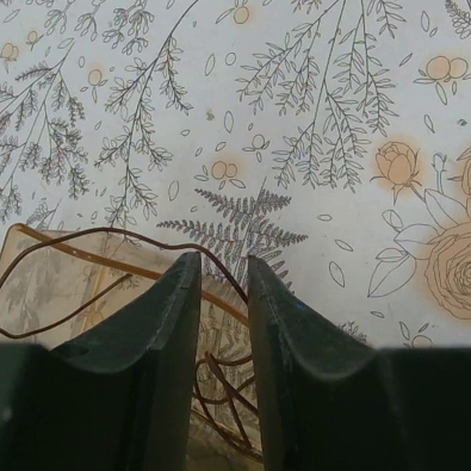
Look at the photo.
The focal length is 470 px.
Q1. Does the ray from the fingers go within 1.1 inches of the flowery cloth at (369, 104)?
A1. no

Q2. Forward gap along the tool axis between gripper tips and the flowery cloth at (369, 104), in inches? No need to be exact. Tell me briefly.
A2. Around 4 inches to go.

